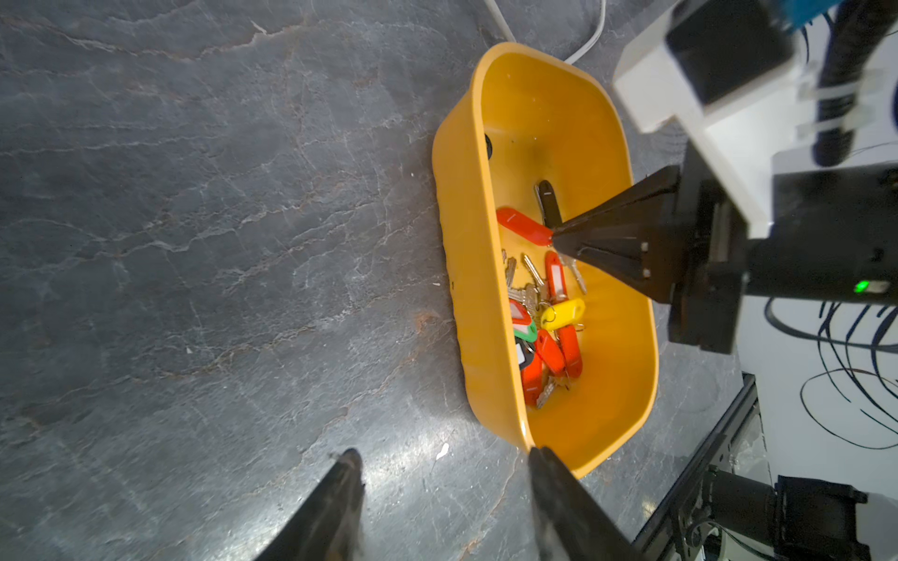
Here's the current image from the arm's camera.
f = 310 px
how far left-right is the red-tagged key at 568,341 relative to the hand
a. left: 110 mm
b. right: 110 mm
b
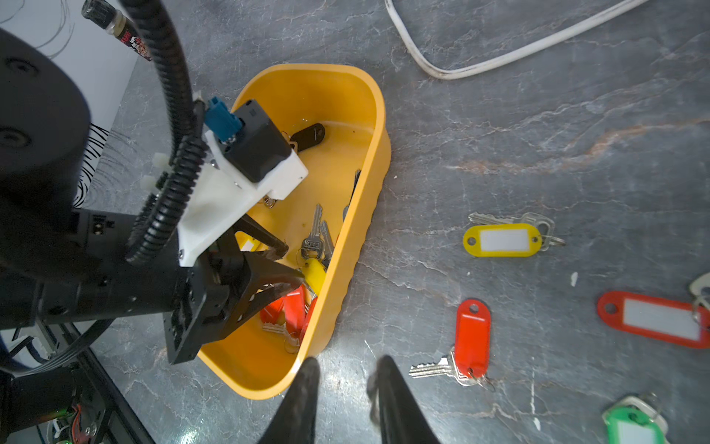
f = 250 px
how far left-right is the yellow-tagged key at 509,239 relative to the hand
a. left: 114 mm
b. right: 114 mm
b
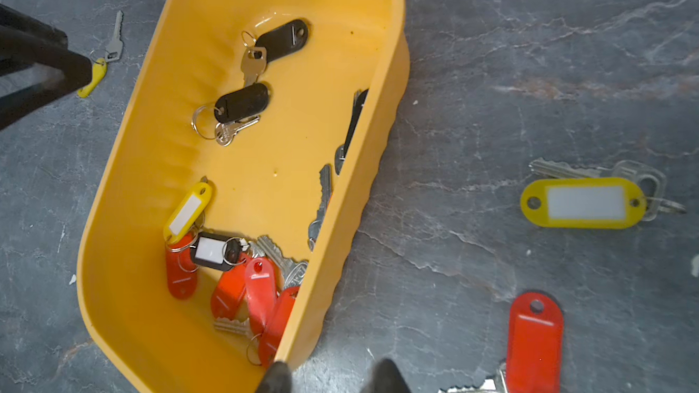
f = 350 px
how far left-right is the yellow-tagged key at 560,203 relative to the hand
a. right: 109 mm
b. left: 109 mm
a
